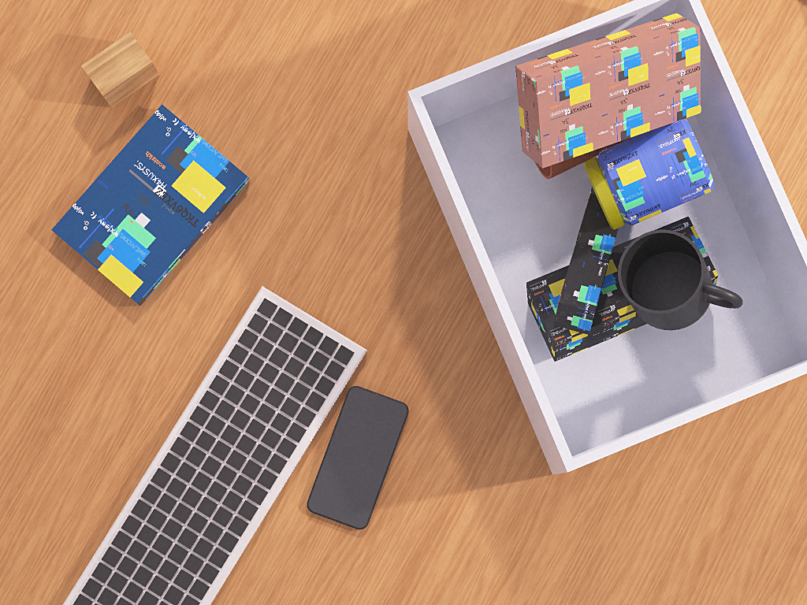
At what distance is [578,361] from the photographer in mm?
1795

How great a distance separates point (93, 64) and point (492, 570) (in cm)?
67.5

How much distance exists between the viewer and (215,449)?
5.813 feet

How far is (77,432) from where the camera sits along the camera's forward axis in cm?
179.1

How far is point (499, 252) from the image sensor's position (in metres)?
1.81

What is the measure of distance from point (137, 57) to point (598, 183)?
504 mm

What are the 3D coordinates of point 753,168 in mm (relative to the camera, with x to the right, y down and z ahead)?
(347, -132, 1683)

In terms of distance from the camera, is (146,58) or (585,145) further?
(146,58)

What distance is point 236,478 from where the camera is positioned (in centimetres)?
177.1

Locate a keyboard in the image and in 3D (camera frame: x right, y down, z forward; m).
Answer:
(223, 461), at (-0.188, 0.166, 1.773)

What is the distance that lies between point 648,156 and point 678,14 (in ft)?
0.46

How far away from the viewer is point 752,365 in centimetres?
179.4

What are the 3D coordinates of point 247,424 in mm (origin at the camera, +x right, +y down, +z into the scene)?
(-164, 128, 1778)

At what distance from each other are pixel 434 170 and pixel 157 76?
339 millimetres

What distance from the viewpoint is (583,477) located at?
1.78 m

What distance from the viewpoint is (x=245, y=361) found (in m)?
1.78

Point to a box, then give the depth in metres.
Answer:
(609,89), 1.615 metres
